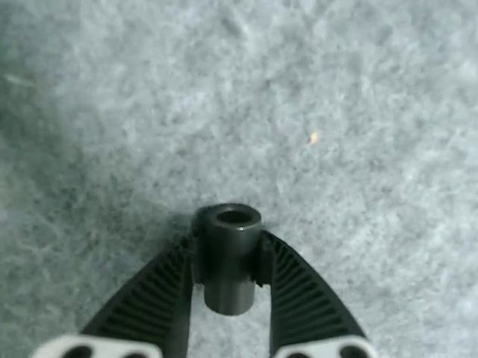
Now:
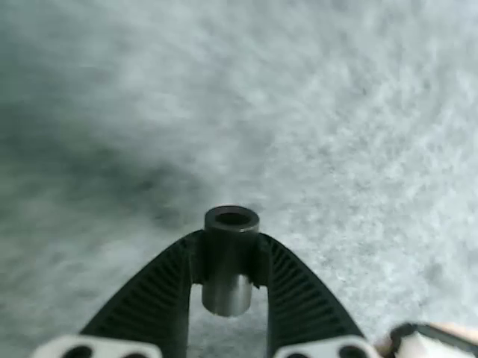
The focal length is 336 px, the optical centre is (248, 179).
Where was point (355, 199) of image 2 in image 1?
[427, 339]
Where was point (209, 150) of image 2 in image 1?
[253, 308]
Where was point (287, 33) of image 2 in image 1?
[321, 196]
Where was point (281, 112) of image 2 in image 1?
[327, 265]
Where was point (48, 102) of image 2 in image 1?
[88, 284]
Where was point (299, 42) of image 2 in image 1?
[335, 201]
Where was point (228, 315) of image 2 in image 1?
moved
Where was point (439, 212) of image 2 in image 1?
out of view
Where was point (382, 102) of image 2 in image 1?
[443, 244]
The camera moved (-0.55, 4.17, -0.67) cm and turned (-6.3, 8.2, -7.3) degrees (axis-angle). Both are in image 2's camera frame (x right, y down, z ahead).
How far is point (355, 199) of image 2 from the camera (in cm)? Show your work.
Same point in image 1: (427, 339)
Lens distortion: small
Without the rotation = (427, 339) rotated by (6.3, -8.2, 7.3) degrees = (346, 304)
Shift in y = 304 - 199 = 105 px
Pixels from centre = 304 - 179 = 125 px
Depth = (focal length * move down - pixels from centre * move ahead) / shift = (336 * 4.17 - 125 * (-0.67)) / 105 = (1401.12 - (-83.75)) / 105 = 1484.87 / 105 = 14.1 cm
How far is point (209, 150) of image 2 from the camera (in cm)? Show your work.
Same point in image 1: (253, 308)
Lens distortion: small
Without the rotation = (253, 308) rotated by (6.3, -8.2, 7.3) degrees = (192, 265)
Shift in y = 265 - 150 = 115 px
Pixels from centre = 265 - 179 = 86 px
Depth = (focal length * move down - pixels from centre * move ahead) / shift = (336 * 4.17 - 86 * (-0.67)) / 115 = (1401.12 - (-57.62)) / 115 = 1458.74 / 115 = 12.7 cm
